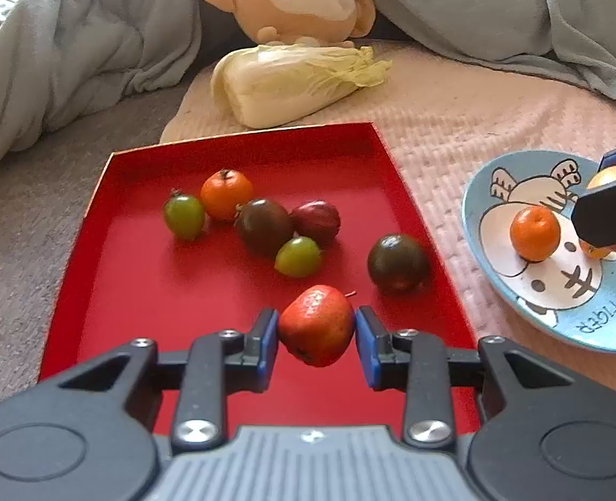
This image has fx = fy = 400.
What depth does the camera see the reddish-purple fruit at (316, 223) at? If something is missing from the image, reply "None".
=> 26.5 cm
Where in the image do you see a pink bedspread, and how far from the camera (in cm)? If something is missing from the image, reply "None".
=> (496, 126), 37.0 cm
